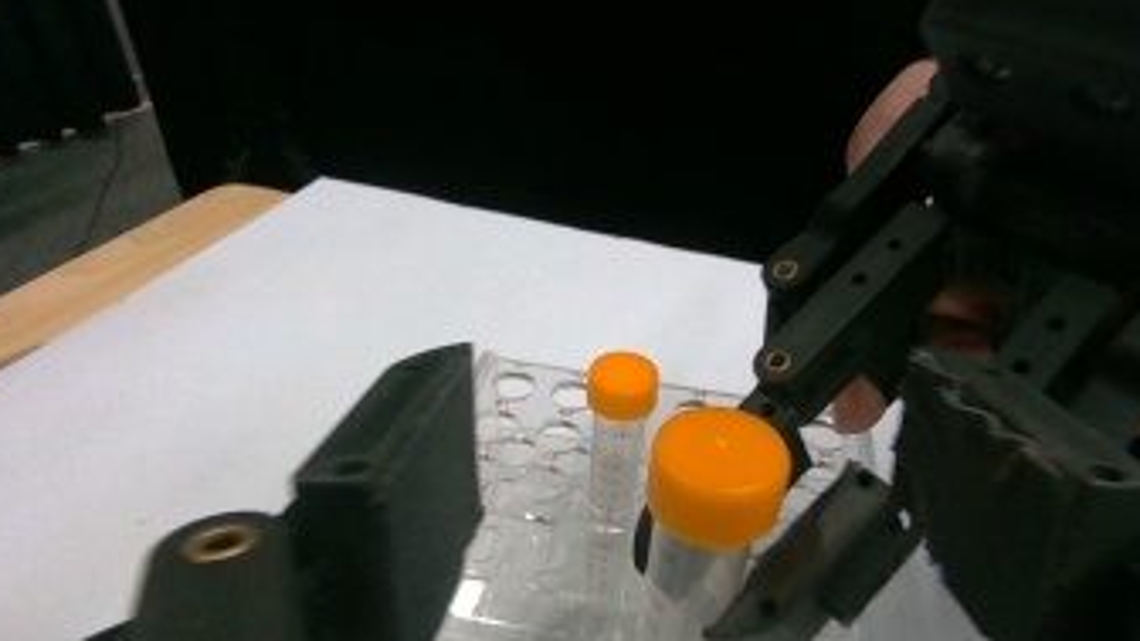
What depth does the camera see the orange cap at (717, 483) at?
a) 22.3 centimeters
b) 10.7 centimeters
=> b)
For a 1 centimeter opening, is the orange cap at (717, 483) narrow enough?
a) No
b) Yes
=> a)
